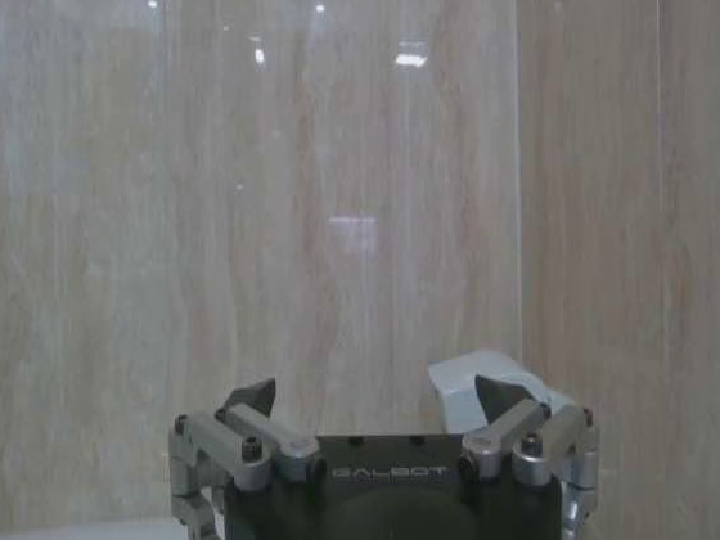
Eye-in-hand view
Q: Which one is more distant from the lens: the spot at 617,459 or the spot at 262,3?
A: spot at 262,3
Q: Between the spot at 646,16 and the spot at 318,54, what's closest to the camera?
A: spot at 646,16
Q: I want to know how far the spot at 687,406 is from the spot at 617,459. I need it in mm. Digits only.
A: 98
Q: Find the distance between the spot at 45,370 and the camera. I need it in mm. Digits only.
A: 508
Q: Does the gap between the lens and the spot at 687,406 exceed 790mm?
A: No
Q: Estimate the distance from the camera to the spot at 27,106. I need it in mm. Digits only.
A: 519
